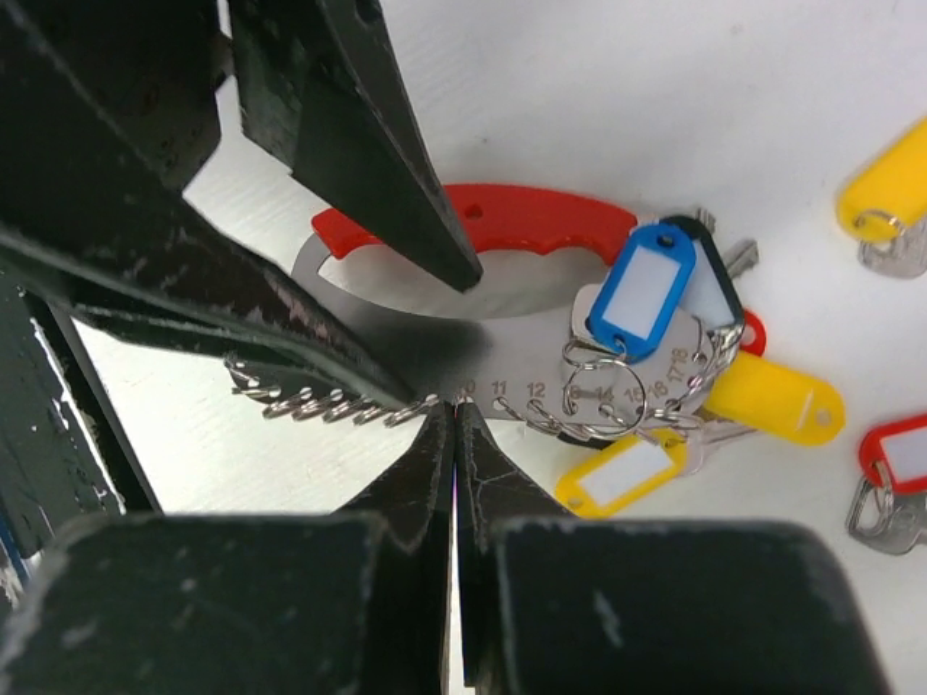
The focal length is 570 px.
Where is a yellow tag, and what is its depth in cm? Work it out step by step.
Location: (626, 471)
Edge pixels: (607, 448), (638, 499)
Size in the image = sqrt((638 - 607)**2 + (499 - 448)**2) = 60 px
True size ~ 2.0 cm
Distance from the camera = focal length * true size / size in the image = 570 * 2.0 / 60 = 19.0 cm
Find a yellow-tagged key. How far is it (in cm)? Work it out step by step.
Location: (784, 401)
Edge pixels: (768, 431), (790, 370)
Size in the image = sqrt((790 - 768)**2 + (431 - 370)**2) = 65 px
True size ~ 2.1 cm
Distance from the camera = focal length * true size / size in the image = 570 * 2.1 / 65 = 18.4 cm
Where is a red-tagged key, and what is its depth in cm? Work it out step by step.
Location: (895, 445)
Edge pixels: (892, 423), (892, 490)
Size in the image = 490 - 423 = 67 px
True size ~ 2.1 cm
Distance from the camera = focal length * true size / size in the image = 570 * 2.1 / 67 = 17.9 cm
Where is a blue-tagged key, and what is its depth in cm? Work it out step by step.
Location: (642, 290)
Edge pixels: (610, 273), (676, 306)
Size in the image = sqrt((676 - 610)**2 + (306 - 273)**2) = 74 px
True size ~ 2.1 cm
Distance from the camera = focal length * true size / size in the image = 570 * 2.1 / 74 = 16.2 cm
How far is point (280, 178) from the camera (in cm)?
22.3
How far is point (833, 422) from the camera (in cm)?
17.9
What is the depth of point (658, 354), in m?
0.165
